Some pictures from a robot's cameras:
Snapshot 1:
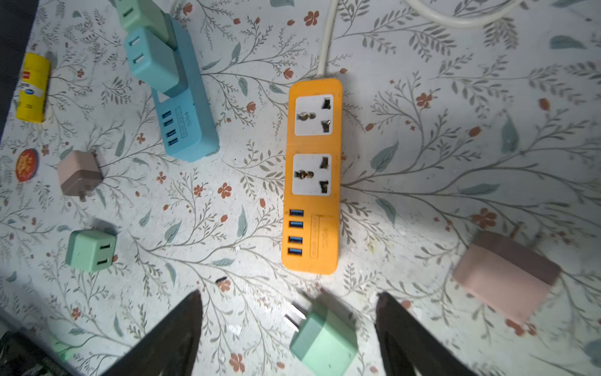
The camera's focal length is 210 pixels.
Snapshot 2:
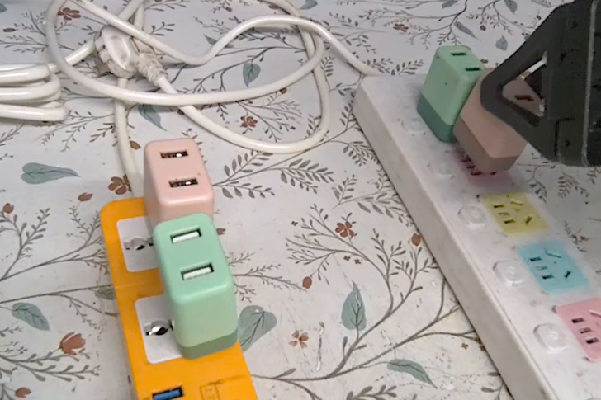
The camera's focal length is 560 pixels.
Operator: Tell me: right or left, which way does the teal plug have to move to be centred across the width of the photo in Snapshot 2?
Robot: Right
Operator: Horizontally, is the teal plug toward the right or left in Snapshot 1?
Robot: Left
